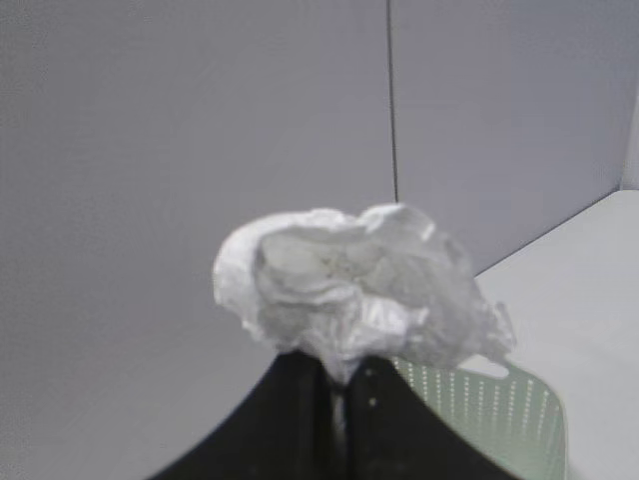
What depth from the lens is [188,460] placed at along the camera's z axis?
6.5 cm

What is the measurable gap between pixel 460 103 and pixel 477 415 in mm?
286

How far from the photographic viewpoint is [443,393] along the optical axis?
0.39 meters

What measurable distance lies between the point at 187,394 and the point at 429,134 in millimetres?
329

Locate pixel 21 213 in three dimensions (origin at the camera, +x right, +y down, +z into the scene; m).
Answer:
(-0.186, -0.008, 0.306)

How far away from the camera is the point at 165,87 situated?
32.5 centimetres

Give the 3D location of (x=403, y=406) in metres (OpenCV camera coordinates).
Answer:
(0.013, 0.029, 0.080)

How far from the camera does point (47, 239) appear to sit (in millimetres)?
320

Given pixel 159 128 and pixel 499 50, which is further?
pixel 499 50

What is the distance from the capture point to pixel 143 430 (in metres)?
0.42

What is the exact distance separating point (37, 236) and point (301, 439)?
0.999 ft

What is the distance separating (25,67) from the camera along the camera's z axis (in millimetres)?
279

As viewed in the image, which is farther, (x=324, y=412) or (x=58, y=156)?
(x=58, y=156)

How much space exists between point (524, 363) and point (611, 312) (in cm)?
11.9

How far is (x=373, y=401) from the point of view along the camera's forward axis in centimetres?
8.1

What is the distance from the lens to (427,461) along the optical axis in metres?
0.06

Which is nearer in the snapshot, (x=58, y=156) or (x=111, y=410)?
(x=58, y=156)
